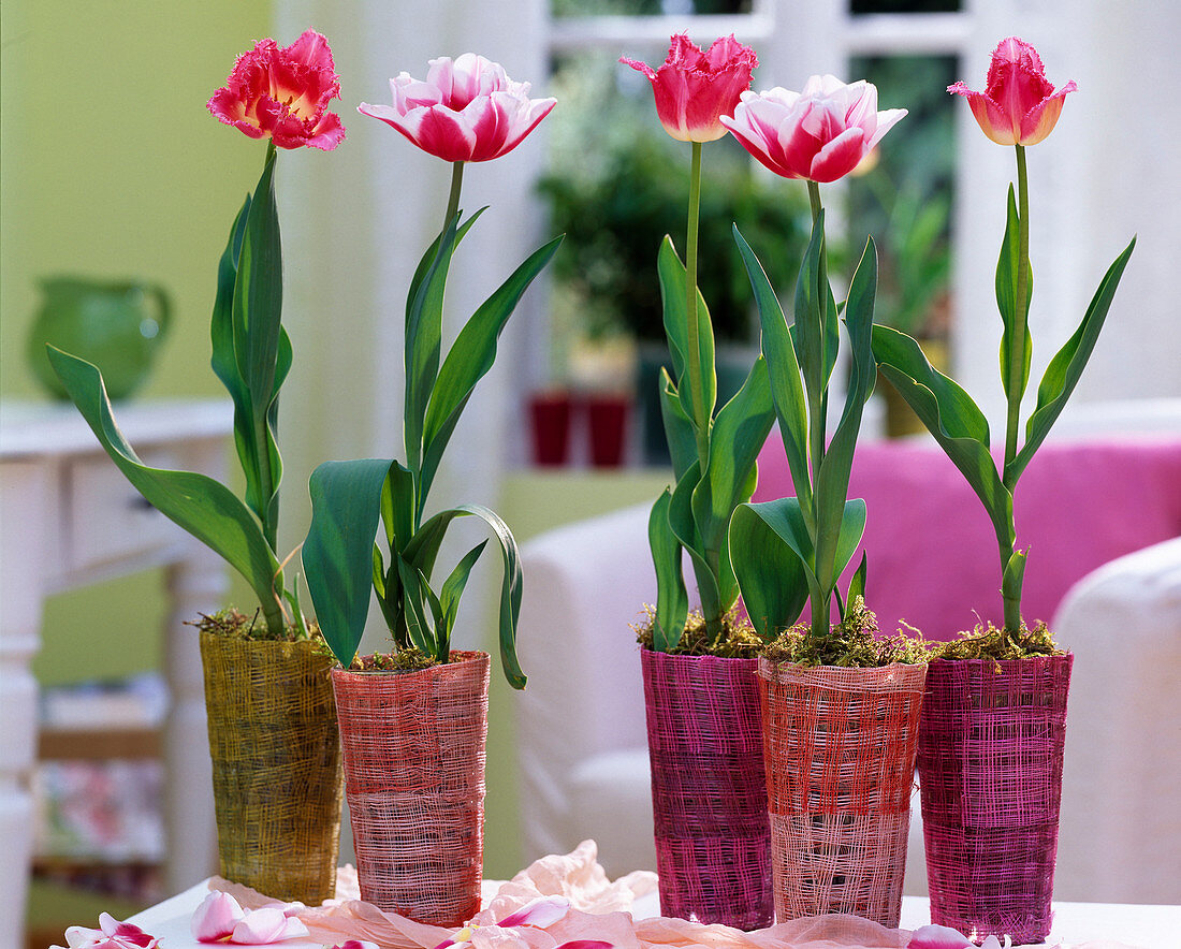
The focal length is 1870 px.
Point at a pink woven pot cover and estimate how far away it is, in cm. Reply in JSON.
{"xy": [709, 789], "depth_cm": 94.5}
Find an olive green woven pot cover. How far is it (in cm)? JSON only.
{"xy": [274, 767], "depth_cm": 98.5}
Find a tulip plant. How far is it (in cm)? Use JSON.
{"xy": [429, 403], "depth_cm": 101.2}
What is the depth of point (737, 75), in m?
0.931
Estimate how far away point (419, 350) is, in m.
0.980
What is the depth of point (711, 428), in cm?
98.5
